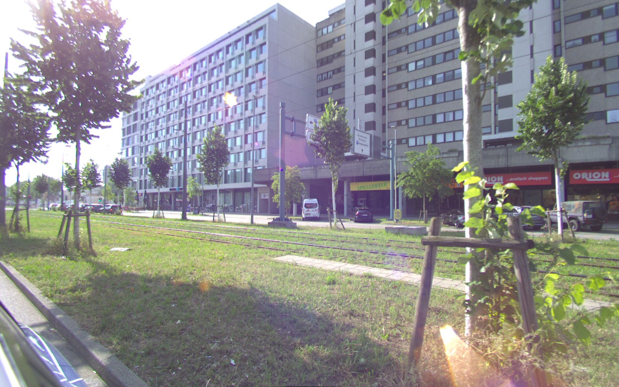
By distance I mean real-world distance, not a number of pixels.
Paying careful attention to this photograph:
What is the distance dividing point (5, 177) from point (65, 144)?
48.2 ft

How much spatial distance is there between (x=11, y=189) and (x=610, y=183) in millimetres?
43785

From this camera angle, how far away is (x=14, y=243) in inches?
418

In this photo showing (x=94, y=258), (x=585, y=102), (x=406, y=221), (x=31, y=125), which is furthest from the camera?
(x=406, y=221)

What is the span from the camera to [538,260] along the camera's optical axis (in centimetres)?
773

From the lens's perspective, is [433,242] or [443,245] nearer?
[443,245]

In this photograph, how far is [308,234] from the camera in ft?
48.1

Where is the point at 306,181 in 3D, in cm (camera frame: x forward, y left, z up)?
(4629, -19, 156)

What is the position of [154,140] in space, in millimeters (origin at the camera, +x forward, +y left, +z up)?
(77899, 36427, 12169)

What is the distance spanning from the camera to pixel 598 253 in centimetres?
898

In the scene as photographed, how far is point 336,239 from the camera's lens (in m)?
12.7

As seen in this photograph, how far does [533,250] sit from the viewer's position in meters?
9.61

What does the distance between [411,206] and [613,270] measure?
1389 inches

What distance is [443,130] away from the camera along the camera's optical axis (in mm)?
44652

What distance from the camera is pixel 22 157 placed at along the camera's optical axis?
15016 millimetres

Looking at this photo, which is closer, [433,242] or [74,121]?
[74,121]

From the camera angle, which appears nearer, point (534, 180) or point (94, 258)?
point (94, 258)

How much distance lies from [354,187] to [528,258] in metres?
32.5

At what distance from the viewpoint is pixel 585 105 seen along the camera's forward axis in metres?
11.6

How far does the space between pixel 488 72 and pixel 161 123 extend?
273 ft

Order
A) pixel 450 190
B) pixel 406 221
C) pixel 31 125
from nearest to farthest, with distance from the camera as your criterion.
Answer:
pixel 31 125
pixel 450 190
pixel 406 221

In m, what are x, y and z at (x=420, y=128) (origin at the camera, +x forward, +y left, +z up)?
(46.74, -16.83, 9.08)

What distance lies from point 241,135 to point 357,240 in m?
46.5
